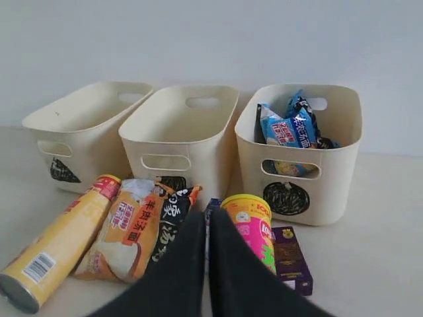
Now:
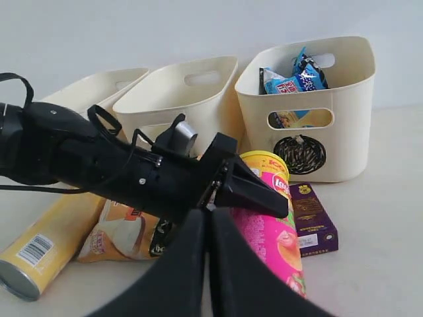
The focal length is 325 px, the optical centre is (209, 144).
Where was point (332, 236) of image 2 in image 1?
[307, 284]
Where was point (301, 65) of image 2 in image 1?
[295, 106]
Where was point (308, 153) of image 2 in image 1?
[294, 198]
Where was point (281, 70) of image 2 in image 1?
[277, 105]
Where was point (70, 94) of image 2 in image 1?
[73, 101]
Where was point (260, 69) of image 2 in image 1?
[258, 105]
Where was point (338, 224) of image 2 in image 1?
[313, 268]
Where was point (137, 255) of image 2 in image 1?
[131, 279]
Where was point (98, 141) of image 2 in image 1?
moved
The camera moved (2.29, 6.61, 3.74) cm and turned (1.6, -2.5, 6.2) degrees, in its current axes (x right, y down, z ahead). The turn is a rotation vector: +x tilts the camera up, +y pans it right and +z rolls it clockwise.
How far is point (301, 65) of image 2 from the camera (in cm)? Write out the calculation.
In image 1: (295, 106)
Lens distortion: small
Without the rotation = (295, 106) rotated by (-1.6, 2.5, -6.2) degrees = (306, 105)
Shift in y = 105 − 65 = 40 px
Pixels from centre = 105 − 144 = -39 px
Depth = (focal length × move down − pixels from centre × move ahead) ÷ shift = (325 × 6.61 − (-39) × 3.74) ÷ 40 = (2148.25 − (-145.86)) ÷ 40 = 2294.11 ÷ 40 = 57.4 cm
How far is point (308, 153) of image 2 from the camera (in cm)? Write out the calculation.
In image 1: (294, 198)
Lens distortion: small
Without the rotation = (294, 198) rotated by (-1.6, 2.5, -6.2) degrees = (316, 198)
Shift in y = 198 − 153 = 45 px
Pixels from centre = 198 − 144 = 54 px
Depth = (focal length × move down − pixels from centre × move ahead) ÷ shift = (325 × 6.61 − 54 × 3.74) ÷ 45 = (2148.25 − 201.96) ÷ 45 = 1946.29 ÷ 45 = 43.3 cm
